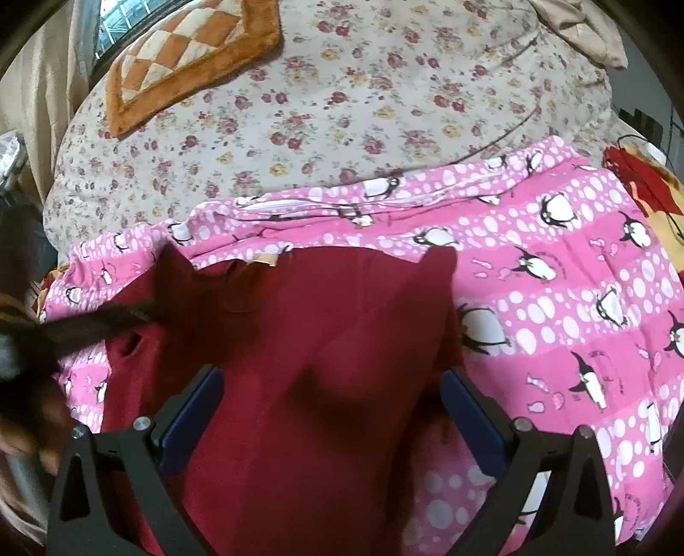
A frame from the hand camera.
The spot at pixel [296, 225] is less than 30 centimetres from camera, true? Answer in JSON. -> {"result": false}
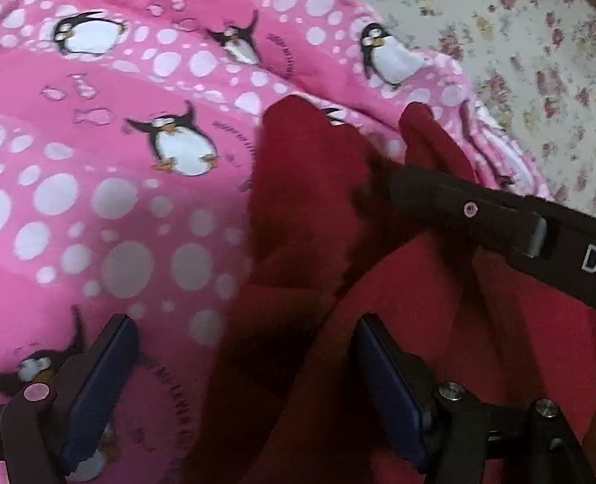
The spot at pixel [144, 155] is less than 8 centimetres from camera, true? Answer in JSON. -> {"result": false}
